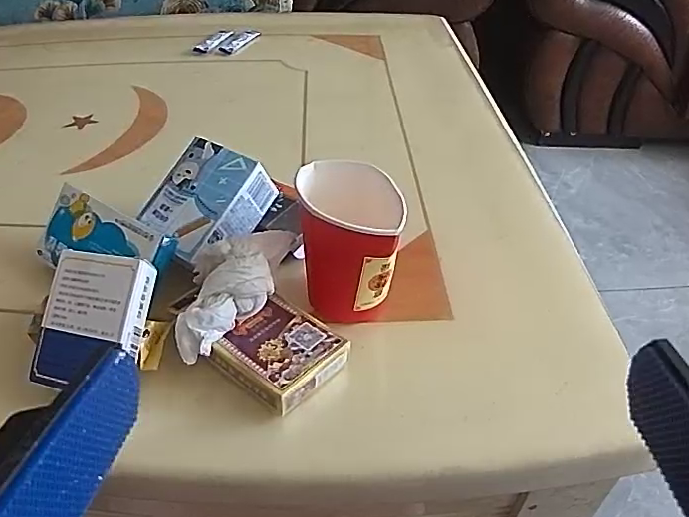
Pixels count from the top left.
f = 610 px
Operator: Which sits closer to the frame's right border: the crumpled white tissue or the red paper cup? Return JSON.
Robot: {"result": "the red paper cup"}
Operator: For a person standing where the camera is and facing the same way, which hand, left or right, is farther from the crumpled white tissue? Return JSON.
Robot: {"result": "right"}
